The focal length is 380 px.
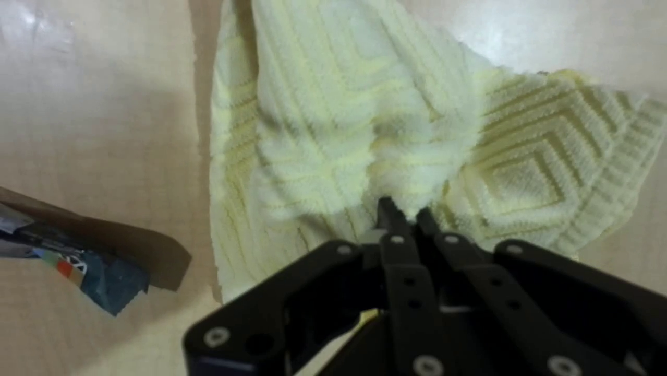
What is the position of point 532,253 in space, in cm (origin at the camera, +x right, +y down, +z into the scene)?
(6.1, 2.0, 11.8)

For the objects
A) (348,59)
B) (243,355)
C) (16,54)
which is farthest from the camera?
(16,54)

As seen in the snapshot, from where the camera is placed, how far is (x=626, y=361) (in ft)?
0.297

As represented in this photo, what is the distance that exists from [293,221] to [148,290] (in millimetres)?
135

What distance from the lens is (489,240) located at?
183 mm

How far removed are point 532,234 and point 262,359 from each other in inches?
6.01

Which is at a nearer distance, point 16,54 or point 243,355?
point 243,355

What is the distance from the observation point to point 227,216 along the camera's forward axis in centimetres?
20.3

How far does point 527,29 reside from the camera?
0.214 m

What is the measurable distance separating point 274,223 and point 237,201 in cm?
3.4

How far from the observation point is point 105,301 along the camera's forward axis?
0.215 m

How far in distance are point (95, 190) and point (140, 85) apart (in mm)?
69

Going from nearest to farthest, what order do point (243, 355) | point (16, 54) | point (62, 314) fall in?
point (243, 355) → point (16, 54) → point (62, 314)

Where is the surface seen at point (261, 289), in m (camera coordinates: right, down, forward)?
(-0.019, 0.027, 0.101)

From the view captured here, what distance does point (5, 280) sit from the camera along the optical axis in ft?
0.784

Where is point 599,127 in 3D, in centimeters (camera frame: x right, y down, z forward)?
(13.1, -3.0, 18.8)

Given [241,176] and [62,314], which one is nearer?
[241,176]

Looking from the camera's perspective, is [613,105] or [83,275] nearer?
[613,105]

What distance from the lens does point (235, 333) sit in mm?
86

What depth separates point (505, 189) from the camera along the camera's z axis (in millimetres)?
192

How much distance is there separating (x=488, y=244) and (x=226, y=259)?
133mm

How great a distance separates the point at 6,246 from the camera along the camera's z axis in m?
0.226

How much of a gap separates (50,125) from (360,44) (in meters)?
0.178
